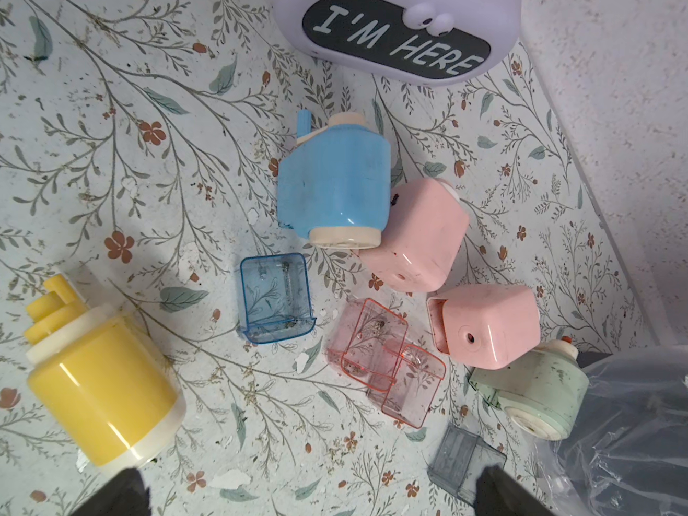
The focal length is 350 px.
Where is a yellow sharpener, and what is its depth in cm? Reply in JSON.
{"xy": [103, 379], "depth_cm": 15.8}
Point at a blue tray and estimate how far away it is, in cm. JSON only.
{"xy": [273, 298], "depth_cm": 27.9}
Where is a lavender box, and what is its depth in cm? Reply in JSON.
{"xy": [395, 42], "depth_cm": 26.3}
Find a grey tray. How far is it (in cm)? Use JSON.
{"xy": [462, 460], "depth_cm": 36.9}
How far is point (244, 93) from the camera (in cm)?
26.5
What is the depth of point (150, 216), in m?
0.24
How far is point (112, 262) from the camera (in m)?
0.23
